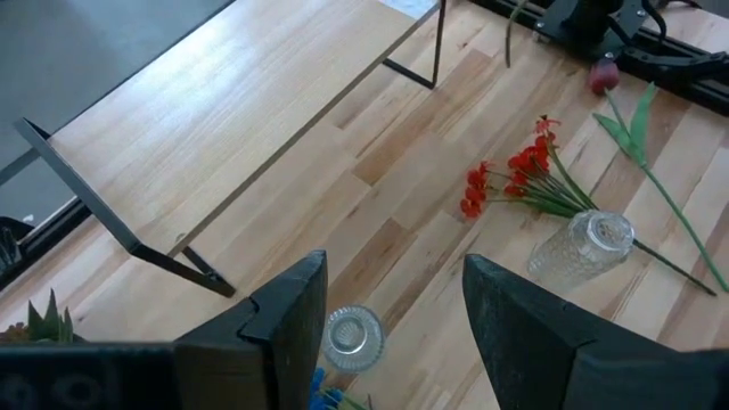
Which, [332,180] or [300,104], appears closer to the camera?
[300,104]

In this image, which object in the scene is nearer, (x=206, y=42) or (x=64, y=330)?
(x=64, y=330)

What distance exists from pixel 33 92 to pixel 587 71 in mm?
2398

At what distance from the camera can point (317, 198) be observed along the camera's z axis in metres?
0.484

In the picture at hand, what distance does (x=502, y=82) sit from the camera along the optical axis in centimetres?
54.2

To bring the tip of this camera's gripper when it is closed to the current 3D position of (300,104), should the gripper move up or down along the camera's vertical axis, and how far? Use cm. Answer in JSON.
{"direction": "up", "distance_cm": 12.1}

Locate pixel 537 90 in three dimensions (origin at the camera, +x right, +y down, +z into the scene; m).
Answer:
(0.247, -0.171, 0.532)

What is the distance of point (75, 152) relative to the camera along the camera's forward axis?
1.155 ft

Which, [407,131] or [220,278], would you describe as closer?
[220,278]

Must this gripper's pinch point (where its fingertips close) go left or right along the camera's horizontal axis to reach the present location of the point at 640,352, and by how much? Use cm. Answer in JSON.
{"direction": "right", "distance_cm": 3.2}

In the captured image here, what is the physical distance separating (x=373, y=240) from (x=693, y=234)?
0.376 metres

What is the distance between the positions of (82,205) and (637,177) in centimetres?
72.9

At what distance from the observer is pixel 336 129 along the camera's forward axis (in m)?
0.527

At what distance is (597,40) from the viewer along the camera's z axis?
1.747 feet

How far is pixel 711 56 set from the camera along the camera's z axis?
46.4cm

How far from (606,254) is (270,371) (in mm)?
325

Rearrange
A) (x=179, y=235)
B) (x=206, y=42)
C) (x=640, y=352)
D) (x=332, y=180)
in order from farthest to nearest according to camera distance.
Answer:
(x=332, y=180) → (x=206, y=42) → (x=179, y=235) → (x=640, y=352)

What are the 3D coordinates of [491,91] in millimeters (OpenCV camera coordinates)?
(182, -170, 537)

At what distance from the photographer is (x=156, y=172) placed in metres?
0.338

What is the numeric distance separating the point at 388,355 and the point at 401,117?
0.318 metres

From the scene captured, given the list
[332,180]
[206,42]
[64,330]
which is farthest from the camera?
[332,180]

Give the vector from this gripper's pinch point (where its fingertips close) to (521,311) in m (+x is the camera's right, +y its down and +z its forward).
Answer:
(0.023, 0.003, -0.032)

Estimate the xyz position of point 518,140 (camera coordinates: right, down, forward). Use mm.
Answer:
(206, -92, 499)

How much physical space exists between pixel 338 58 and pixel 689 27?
55.8 cm

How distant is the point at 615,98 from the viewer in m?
0.515

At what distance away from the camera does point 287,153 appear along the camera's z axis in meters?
0.516

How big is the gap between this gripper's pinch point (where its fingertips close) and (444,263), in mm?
340
